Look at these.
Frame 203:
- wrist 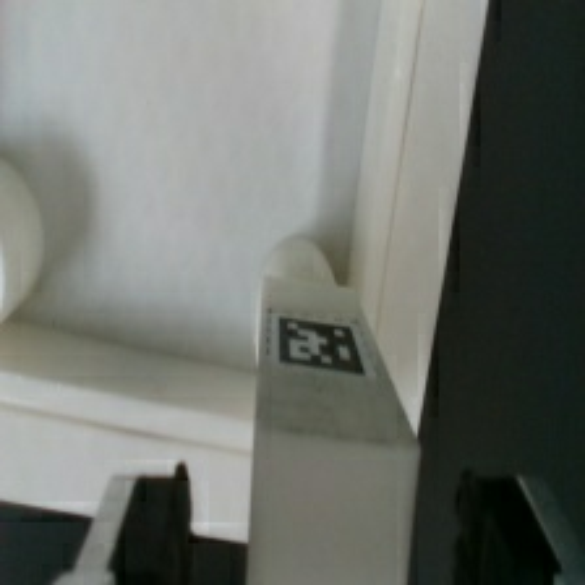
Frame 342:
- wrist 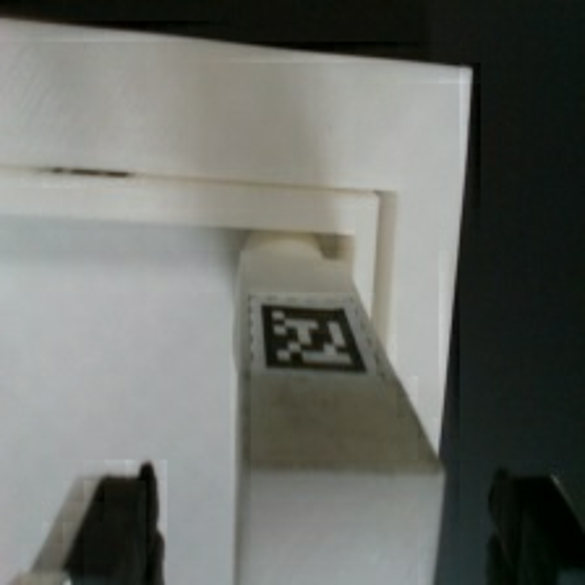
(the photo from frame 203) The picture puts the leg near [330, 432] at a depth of 0.079 m.
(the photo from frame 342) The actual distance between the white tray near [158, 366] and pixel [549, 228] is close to 0.149 m.
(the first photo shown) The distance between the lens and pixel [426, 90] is 0.134 m.
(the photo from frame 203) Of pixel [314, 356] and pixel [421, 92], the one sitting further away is pixel [421, 92].
